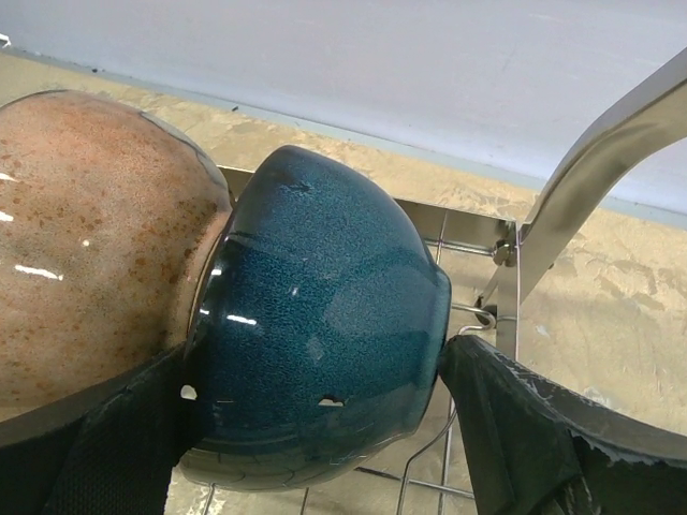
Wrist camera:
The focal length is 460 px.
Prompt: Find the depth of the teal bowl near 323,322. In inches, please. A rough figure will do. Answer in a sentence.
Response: From the viewpoint of this photo, the teal bowl near 323,322 is 4 in away.

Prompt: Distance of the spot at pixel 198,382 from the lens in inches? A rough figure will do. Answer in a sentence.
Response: The spot at pixel 198,382 sits 4 in from the camera.

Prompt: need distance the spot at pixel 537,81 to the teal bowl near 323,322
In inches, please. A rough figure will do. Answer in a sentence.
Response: The vector from the spot at pixel 537,81 to the teal bowl near 323,322 has a length of 10 in.

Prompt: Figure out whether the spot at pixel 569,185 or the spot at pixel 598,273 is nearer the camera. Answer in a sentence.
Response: Looking at the spot at pixel 598,273 and the spot at pixel 569,185, what sits nearer the lens is the spot at pixel 569,185.

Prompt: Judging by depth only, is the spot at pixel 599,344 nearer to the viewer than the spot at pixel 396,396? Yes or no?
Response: No

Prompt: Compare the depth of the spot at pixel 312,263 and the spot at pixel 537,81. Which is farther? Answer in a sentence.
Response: Of the two, the spot at pixel 312,263 and the spot at pixel 537,81, the farther is the spot at pixel 537,81.

